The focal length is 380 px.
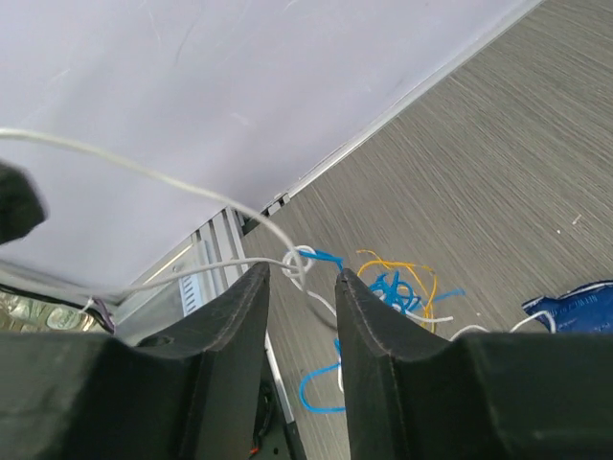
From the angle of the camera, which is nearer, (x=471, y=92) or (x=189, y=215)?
(x=471, y=92)

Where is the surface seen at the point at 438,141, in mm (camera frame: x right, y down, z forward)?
(153, -104, 439)

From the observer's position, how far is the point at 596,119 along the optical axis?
35.2 cm

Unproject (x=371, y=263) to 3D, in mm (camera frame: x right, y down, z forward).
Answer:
(71, 37, 421)

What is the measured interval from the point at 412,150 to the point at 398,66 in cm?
14.6

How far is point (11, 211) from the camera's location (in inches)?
2.89

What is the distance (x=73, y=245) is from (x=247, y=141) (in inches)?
12.21

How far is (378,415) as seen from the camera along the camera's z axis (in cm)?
6.3

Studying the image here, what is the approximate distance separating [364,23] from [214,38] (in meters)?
0.185

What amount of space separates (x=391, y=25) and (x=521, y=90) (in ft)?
0.590

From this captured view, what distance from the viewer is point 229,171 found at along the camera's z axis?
0.561m

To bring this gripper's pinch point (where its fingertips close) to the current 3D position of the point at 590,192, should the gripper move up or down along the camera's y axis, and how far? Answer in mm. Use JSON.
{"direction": "up", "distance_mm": 51}

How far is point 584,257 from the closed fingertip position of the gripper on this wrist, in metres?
0.285

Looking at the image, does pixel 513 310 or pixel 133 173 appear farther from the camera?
pixel 133 173

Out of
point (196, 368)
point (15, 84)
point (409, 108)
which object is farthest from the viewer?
point (409, 108)

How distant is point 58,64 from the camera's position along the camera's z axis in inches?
15.30

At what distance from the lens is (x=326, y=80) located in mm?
501

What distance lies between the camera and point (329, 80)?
19.79 inches

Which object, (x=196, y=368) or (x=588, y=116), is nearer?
(x=196, y=368)

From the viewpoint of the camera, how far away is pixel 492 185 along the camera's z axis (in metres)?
0.380

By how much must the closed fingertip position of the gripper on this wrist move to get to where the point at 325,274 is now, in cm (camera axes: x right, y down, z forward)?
(2.3, 3.6, 29.9)

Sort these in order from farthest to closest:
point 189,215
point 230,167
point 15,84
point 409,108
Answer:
point 189,215 > point 230,167 > point 409,108 > point 15,84

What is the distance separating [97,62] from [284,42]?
210 mm

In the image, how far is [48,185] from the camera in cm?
48.0

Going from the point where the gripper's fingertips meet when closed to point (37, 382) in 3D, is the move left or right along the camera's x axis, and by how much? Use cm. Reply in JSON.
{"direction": "left", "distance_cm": 2.0}

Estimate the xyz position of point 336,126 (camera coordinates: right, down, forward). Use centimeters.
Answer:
(4.3, -15.4, 55.8)

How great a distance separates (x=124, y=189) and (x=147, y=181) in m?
0.033
